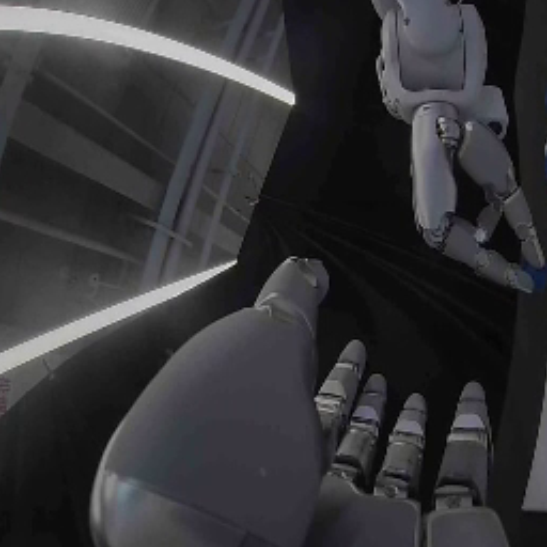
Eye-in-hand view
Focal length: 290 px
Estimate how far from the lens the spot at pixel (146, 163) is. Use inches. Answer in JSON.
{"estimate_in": 93.1}
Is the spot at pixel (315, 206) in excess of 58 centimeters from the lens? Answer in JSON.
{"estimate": true}
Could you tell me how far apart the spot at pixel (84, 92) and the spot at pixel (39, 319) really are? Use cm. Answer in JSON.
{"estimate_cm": 147.6}
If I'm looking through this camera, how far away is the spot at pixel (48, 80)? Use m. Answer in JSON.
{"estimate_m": 1.576}
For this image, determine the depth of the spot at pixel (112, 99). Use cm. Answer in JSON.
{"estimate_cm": 200.3}
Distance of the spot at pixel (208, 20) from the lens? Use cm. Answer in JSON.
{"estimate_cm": 244.5}
